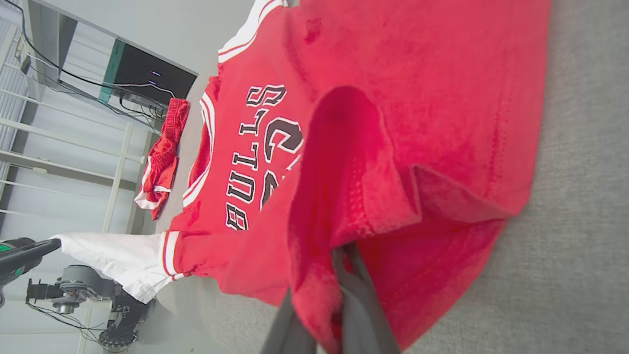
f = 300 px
more distant of the spot at <426, 27> / the spot at <155, 15>: the spot at <155, 15>
camera depth of the spot at <93, 125>: 2130 mm
distance camera to the spot at <55, 310>: 2023 mm
the spot at <613, 320> to the spot at <93, 125> straight line: 2643 mm
the spot at <613, 320> z distance from camera: 87 mm
far object the spot at <589, 225> vs the spot at <187, 269>: the spot at <187, 269>
